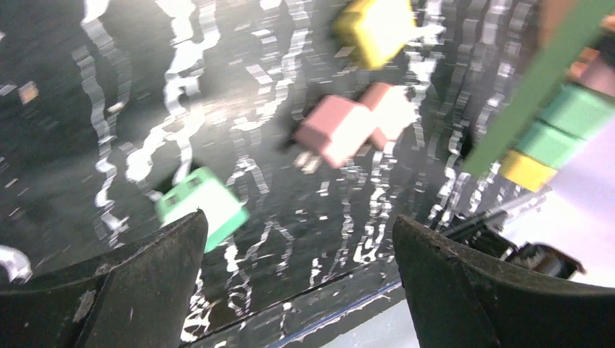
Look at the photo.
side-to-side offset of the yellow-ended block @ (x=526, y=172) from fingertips right: 25.7 cm
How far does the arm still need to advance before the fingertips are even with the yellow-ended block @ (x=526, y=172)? 14.8 cm
